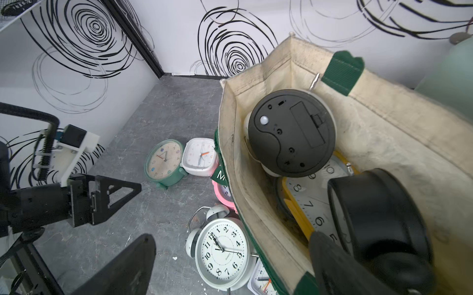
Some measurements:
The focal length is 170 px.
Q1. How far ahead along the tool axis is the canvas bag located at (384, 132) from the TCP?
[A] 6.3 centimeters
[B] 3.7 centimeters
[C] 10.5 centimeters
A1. [C]

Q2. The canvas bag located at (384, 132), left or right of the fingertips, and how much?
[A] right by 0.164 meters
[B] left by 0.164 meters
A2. [A]

